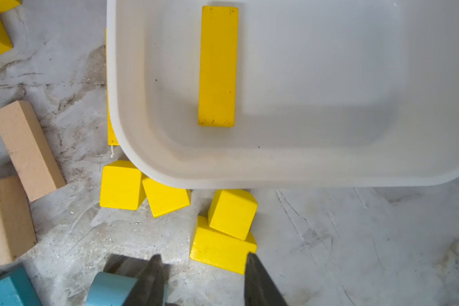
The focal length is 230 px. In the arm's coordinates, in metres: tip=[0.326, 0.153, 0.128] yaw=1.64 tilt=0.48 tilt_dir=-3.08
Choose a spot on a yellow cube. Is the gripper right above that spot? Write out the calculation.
Yellow cube: at (233, 213)
Where the gripper would land: (205, 198)
Gap right in the picture ≈ 0.022 m
Gap up in the picture ≈ -0.005 m
Picture right, in the arm's axes = (cos(yaw), sin(yaw)) = (cos(1.64), sin(1.64)) = (-0.069, 0.998)
Picture up, in the arm's axes = (-sin(yaw), cos(yaw)) = (-0.998, -0.069)
Move = gap right × picture right + gap up × picture up = 0.022 × (-0.069, 0.998) + (-0.005) × (-0.998, -0.069) = (0.003, 0.022) m
New position = tip + move = (0.326, 0.153) + (0.003, 0.022) = (0.329, 0.175) m
Distance to move = √(0.003² + 0.022²) = 0.022 m
Lined up (within 0.02 m)? 0.022 ≥ 0.02, so no
